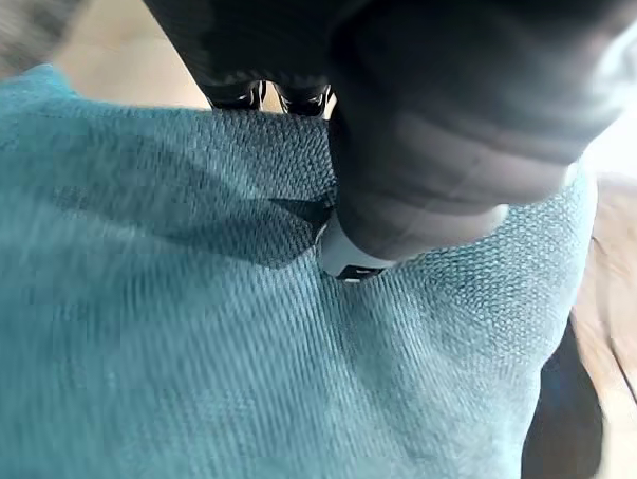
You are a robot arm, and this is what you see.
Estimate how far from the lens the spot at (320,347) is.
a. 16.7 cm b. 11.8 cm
b
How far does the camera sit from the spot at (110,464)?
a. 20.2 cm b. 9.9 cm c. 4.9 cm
b
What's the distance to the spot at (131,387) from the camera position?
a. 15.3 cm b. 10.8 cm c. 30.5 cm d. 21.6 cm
b
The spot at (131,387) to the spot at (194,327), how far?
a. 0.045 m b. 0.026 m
b
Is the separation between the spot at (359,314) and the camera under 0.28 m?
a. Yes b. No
a
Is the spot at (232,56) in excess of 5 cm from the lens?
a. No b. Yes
b
